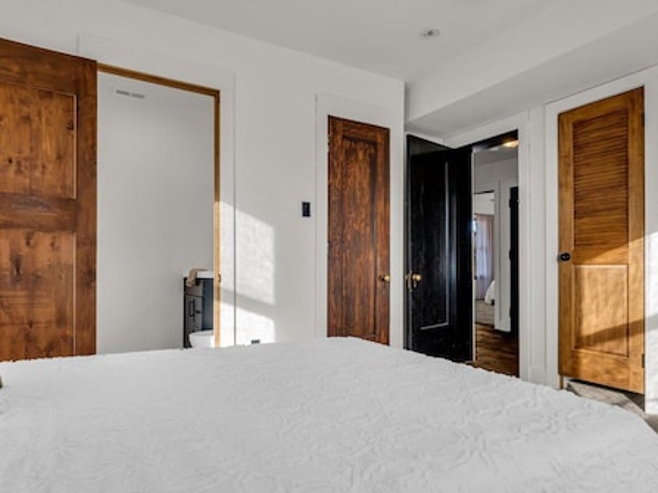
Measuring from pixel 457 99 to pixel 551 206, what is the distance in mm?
1146

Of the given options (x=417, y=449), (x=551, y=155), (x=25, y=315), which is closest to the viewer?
(x=417, y=449)

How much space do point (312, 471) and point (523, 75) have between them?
10.6ft

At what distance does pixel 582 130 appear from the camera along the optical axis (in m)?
3.47

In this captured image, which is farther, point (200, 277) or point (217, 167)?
point (200, 277)

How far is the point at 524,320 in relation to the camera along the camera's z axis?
3.87 m

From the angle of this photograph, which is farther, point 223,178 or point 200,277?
point 200,277

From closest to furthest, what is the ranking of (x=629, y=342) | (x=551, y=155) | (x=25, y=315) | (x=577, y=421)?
(x=577, y=421)
(x=25, y=315)
(x=629, y=342)
(x=551, y=155)

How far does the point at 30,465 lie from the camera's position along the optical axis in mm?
777

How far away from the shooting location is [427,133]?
4.68 metres

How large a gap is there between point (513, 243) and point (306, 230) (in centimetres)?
399

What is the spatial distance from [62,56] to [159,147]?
6.89 feet

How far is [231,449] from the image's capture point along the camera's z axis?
838 mm

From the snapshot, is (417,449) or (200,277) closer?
(417,449)

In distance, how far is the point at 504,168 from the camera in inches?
256

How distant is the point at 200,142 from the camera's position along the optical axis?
4.94 m

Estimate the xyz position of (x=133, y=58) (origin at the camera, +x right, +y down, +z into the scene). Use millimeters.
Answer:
(-1232, -1182, 2990)

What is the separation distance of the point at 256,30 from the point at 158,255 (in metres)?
2.44

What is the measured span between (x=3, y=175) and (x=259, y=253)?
5.13ft

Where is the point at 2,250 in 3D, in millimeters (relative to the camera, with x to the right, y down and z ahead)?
(-1703, 27, 2449)

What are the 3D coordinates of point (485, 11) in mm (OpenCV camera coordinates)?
(1009, -1516, 3026)

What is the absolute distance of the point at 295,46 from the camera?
3.55m

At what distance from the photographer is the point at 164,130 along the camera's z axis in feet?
15.7
